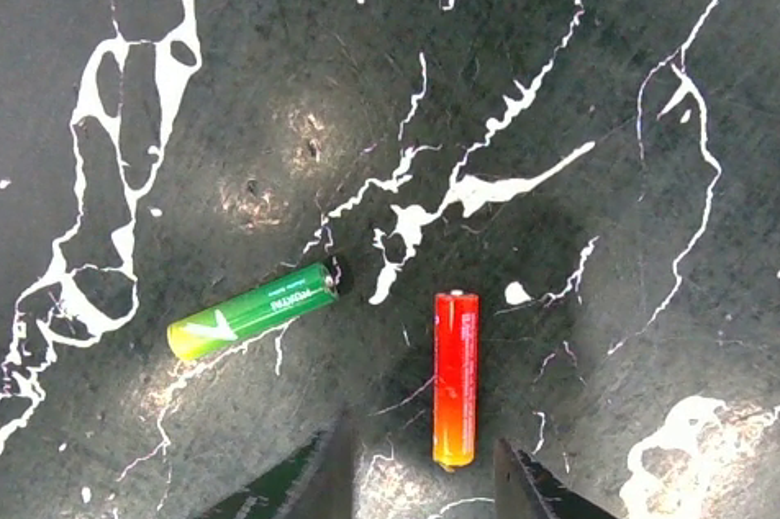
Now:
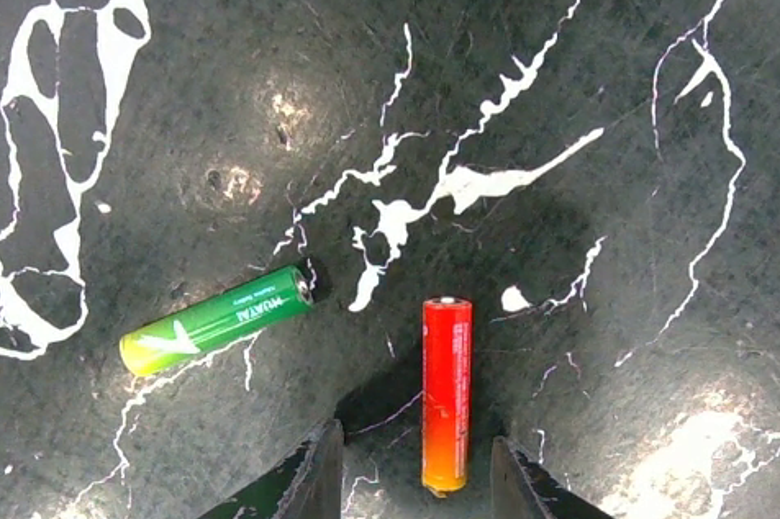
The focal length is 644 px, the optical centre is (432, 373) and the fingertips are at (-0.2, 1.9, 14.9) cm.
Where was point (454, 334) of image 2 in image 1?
[463, 323]
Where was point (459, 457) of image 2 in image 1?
[467, 435]
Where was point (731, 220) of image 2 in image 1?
[710, 222]
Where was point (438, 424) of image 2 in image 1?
[448, 405]
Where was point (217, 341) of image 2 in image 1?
[253, 329]
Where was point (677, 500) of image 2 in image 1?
[666, 478]
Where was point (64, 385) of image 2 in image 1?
[115, 370]
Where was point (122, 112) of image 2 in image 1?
[174, 129]
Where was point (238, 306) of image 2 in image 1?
[272, 297]
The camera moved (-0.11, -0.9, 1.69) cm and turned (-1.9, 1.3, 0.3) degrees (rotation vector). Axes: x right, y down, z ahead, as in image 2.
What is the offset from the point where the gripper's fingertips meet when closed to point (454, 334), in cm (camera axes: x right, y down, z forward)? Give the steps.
Same point in image 1: (463, 323)
Lens distortion: small
Without the rotation = (463, 323) rotated by (1.9, -1.3, -0.3) degrees = (448, 301)
Shift in y = 301 - 334 = -33 px
Pixels from centre = 301 - 373 = -72 px
Depth = (focal length * move down - pixels from centre * move ahead) / shift = (644 * (-0.9) - (-72) * 1.69) / (-33) = (-579.6 - (-121.68)) / (-33) = -457.92 / (-33) = 13.9 cm
Right of the camera = (x - centre x) * depth / focal length = (454 - 432) * 13.9 / 644 = 0.5 cm
Down from the camera = (y - centre y) * depth / focal length = (334 - 373) * 13.9 / 644 = -0.8 cm
From the fingertips = (right, down, depth) - fingertips = (0.5, -0.8, 13.9) - (-0.2, 1.9, 14.9) = (0.7, -2.7, -1.0) cm
If I closed now, would that point be between the fingertips? no
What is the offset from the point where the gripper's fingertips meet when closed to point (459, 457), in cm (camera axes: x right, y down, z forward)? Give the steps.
Same point in image 1: (467, 435)
Lens distortion: small
Without the rotation = (467, 435) rotated by (1.9, -1.3, -0.3) degrees = (453, 413)
Shift in y = 413 - 457 = -44 px
Pixels from centre = 413 - 373 = 40 px
Depth = (focal length * move down - pixels from centre * move ahead) / shift = (644 * (-0.9) - 40 * 1.69) / (-44) = (-579.6 - 67.6) / (-44) = -647.2 / (-44) = 14.7 cm
Right of the camera = (x - centre x) * depth / focal length = (459 - 432) * 14.7 / 644 = 0.6 cm
Down from the camera = (y - centre y) * depth / focal length = (457 - 373) * 14.7 / 644 = 1.9 cm
From the fingertips = (right, down, depth) - fingertips = (0.6, 1.9, 14.7) - (-0.2, 1.9, 14.9) = (0.8, 0.0, -0.2) cm
If I closed now, would that point be between the fingertips? yes
